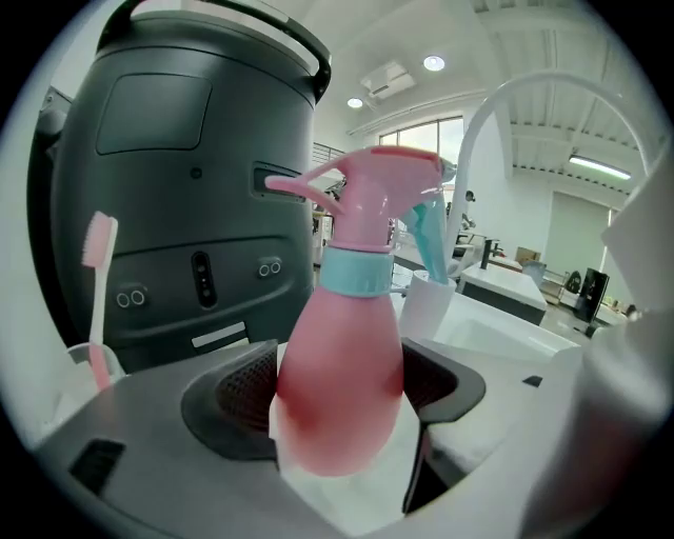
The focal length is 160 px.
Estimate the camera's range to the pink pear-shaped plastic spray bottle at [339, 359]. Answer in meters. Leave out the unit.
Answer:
0.072
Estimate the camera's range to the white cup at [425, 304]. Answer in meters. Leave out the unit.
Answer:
0.175
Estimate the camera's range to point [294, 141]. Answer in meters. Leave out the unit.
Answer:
0.268
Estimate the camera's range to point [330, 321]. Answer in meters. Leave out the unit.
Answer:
0.076
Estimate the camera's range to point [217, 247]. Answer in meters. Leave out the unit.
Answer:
0.213
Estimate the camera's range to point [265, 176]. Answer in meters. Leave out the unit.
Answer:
0.244
